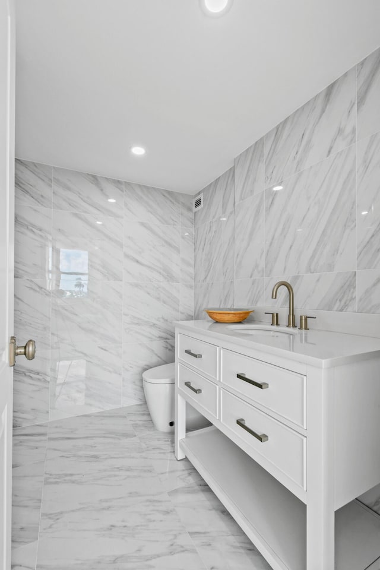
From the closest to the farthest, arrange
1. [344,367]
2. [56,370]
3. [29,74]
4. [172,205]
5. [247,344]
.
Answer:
[344,367], [247,344], [29,74], [56,370], [172,205]

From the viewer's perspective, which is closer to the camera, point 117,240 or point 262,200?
point 262,200

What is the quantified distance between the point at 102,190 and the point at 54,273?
883mm

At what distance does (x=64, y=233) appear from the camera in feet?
8.27

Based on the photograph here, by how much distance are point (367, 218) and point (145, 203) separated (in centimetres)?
206

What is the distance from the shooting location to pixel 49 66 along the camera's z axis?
1.43 m

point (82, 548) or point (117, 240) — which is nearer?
point (82, 548)

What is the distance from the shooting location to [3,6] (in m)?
0.70

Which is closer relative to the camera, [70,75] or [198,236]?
[70,75]

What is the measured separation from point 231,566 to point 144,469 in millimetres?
774

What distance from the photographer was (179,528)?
135 centimetres

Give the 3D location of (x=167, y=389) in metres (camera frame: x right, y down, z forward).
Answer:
(-0.18, 0.81, 2.24)

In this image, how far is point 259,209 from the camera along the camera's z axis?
206cm

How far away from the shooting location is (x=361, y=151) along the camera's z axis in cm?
137

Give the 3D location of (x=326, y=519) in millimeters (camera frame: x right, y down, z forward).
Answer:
(415, 713, 878)

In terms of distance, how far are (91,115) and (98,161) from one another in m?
0.63

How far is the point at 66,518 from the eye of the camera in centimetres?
141

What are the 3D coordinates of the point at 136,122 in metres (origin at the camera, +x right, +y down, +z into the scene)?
(-0.35, -1.06, 1.88)

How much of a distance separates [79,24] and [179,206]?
1907 mm

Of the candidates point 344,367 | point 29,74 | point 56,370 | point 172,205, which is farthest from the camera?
point 172,205

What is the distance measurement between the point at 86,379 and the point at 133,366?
43 centimetres

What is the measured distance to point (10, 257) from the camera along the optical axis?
0.85m

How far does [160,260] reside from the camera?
9.64ft
